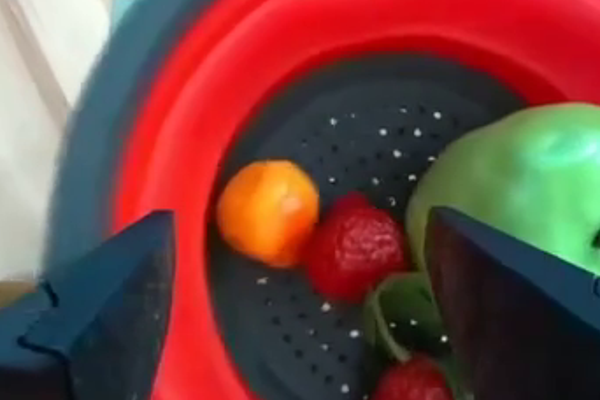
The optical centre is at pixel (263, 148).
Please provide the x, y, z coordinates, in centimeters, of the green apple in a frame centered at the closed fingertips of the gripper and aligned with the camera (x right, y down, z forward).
[6.2, -0.4, 2.4]
